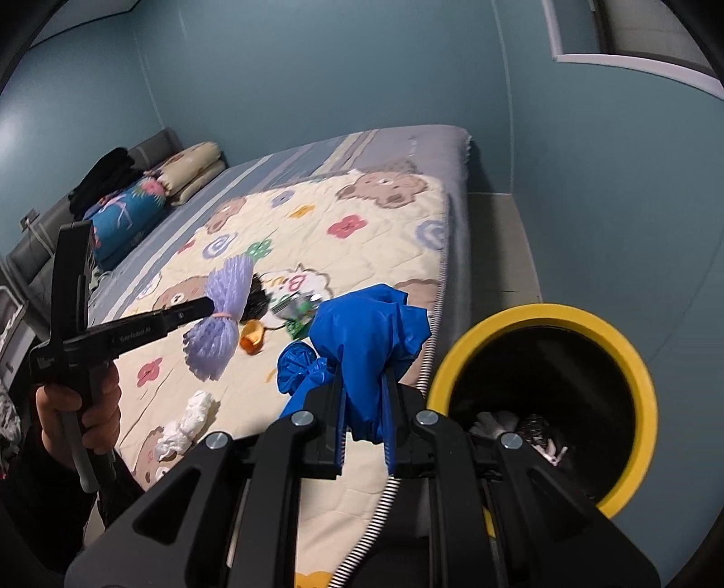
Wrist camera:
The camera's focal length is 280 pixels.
Along the camera's viewing axis, the spot at pixel <511, 256> is 115 cm out.
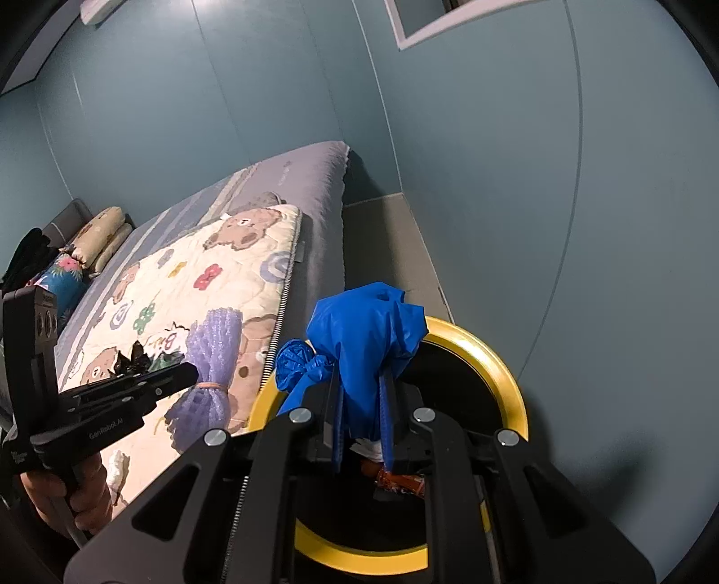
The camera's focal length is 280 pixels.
Along the camera's viewing axis, the spot at pixel <307, 312> is 49 cm out.
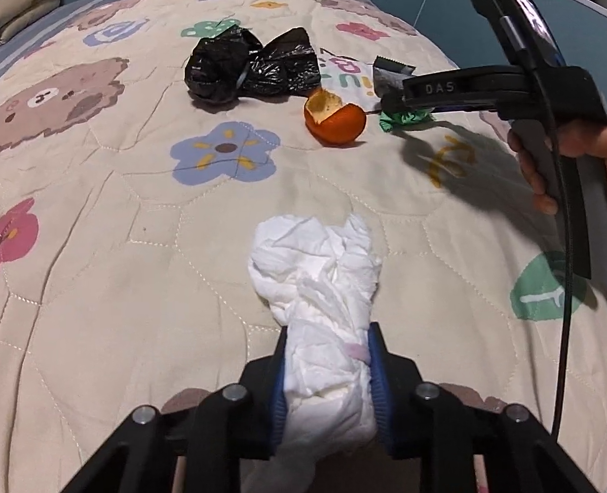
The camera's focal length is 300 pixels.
Along the camera's viewing axis, the spot at pixel <117, 360> is 11 cm out.
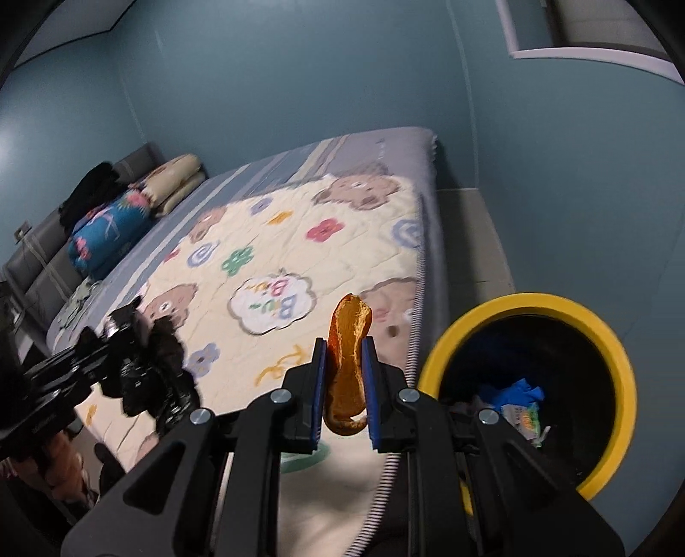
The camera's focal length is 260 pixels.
Along the camera's viewing axis, the spot at pixel <154, 173> is 155 cm out.
